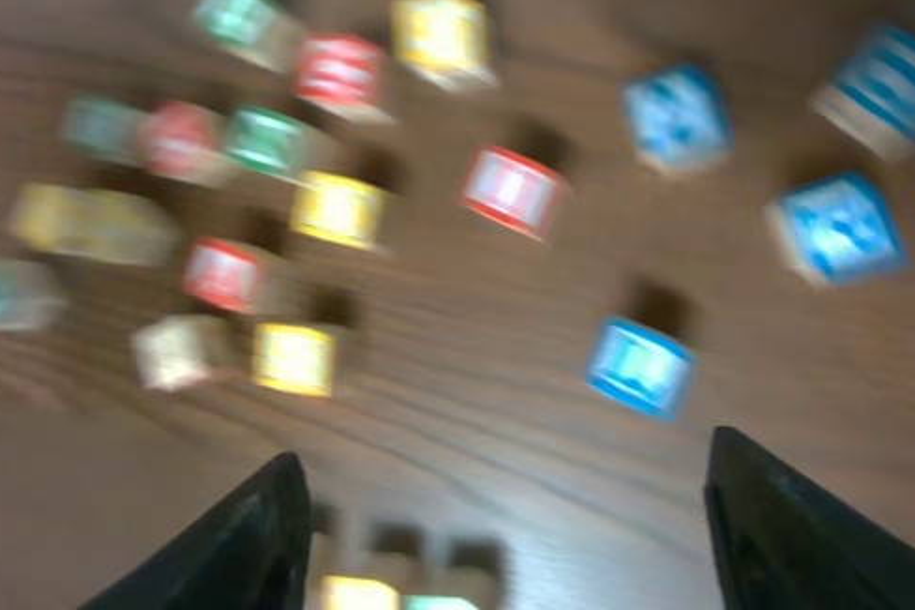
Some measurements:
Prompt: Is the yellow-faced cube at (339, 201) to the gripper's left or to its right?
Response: left

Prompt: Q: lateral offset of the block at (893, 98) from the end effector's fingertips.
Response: right by 15.0 cm

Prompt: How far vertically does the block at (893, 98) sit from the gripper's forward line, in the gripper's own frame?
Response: up by 3.6 cm

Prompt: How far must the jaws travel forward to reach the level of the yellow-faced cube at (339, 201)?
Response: ~20.0 cm

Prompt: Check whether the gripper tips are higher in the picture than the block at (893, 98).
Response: no

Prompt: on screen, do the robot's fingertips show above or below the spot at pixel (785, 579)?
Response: above

